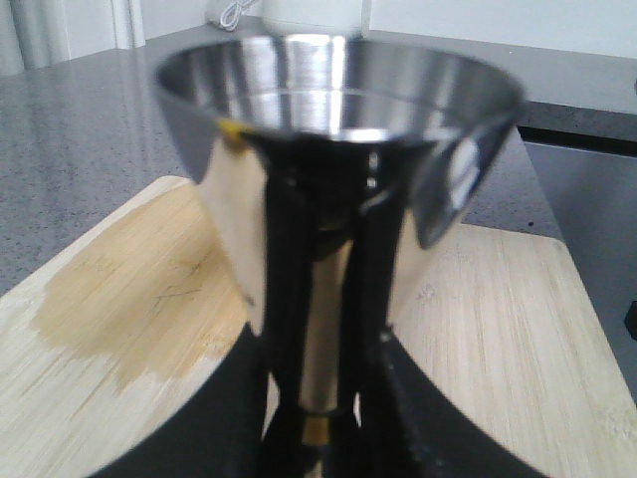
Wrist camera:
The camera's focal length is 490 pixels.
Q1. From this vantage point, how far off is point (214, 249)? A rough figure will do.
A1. It's roughly 278 mm from the lens.

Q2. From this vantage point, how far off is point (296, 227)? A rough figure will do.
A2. It's roughly 69 mm from the lens.

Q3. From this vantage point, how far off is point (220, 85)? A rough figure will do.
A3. It's roughly 116 mm from the lens.

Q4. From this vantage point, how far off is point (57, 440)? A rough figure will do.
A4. It's roughly 169 mm from the lens.

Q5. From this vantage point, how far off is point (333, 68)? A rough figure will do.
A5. It's roughly 127 mm from the lens.

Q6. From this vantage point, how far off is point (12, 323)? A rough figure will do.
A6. It's roughly 216 mm from the lens.

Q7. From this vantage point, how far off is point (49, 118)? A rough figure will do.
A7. It's about 501 mm away.

